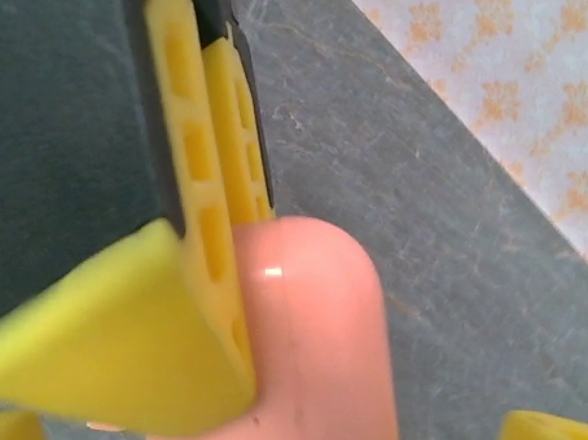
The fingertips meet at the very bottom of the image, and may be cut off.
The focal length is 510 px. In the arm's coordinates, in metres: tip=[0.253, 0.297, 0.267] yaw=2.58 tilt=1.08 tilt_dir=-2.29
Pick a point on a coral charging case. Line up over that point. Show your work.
Coral charging case: at (303, 378)
Where the gripper would land: (272, 434)
Offset right in the picture ≈ -0.001 m
Offset up in the picture ≈ 0.004 m
Picture right, in the arm's axes = (cos(yaw), sin(yaw)) = (cos(2.58), sin(2.58)) = (-0.846, 0.533)
Picture up, in the arm's axes = (-sin(yaw), cos(yaw)) = (-0.533, -0.846)
Move = offset right × picture right + offset up × picture up = -0.001 × (-0.846, 0.533) + 0.004 × (-0.533, -0.846) = (-0.001, -0.004) m
Goal = tip + move = (0.253, 0.297) + (-0.001, -0.004) = (0.252, 0.293) m
Length of the move = √((-0.001)² + (-0.004)²) = 0.004 m
Lined up before moving (within 0.02 m)? 0.004 < 0.02, so yes
